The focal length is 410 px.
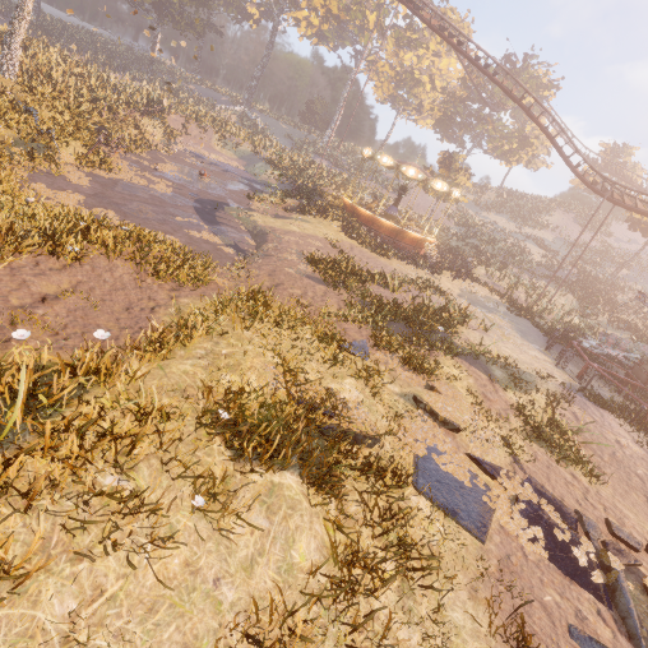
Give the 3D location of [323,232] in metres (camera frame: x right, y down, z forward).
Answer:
(0.01, -4.89, 21.64)

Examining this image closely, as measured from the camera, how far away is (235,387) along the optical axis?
6556 millimetres

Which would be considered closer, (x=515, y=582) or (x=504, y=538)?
(x=515, y=582)

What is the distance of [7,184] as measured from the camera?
11339 mm

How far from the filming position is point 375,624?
4623 mm

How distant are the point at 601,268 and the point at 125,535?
59394 mm

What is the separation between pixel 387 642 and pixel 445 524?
90.1 inches

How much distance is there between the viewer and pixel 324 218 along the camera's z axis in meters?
24.0

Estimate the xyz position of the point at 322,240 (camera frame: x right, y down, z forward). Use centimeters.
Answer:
(-5, -411, 1989)

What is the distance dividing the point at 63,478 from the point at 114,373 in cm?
158

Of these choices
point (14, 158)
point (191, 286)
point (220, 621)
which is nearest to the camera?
point (220, 621)

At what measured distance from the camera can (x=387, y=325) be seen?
12724 mm

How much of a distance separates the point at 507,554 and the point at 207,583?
469 cm

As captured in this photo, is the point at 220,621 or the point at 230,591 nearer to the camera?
the point at 220,621

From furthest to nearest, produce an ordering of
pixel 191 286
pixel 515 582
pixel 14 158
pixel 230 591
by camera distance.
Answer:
1. pixel 14 158
2. pixel 191 286
3. pixel 515 582
4. pixel 230 591

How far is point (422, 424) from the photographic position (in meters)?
8.62

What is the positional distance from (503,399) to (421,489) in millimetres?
5767

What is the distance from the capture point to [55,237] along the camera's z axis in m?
8.24

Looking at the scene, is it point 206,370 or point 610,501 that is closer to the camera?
point 206,370

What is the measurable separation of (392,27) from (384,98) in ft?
38.7

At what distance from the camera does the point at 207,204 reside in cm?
1897

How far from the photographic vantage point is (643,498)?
32.8ft

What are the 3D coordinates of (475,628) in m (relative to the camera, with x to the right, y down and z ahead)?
(1.86, 3.71, 5.05)
